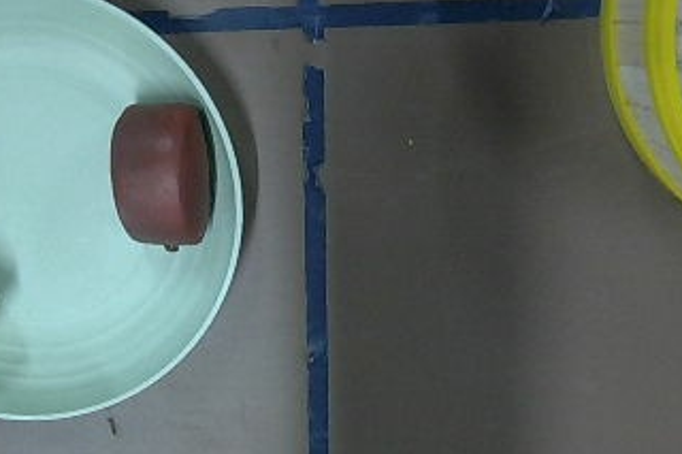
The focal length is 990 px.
camera range to the reddish-brown puck-shaped bun ... 40.8 centimetres
the reddish-brown puck-shaped bun physical width ... 4.1 centimetres
the reddish-brown puck-shaped bun maximum length ... 5.9 centimetres
